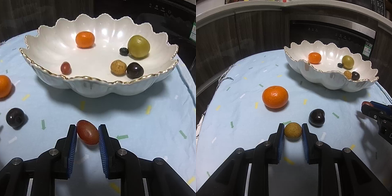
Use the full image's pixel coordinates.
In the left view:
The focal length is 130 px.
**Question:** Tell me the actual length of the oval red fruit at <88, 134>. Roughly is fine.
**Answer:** I'd say 1 inch.

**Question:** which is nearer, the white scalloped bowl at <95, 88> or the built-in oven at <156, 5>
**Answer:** The white scalloped bowl sits closer.

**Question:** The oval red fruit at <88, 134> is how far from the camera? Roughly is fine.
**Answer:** I'd estimate 4 inches.

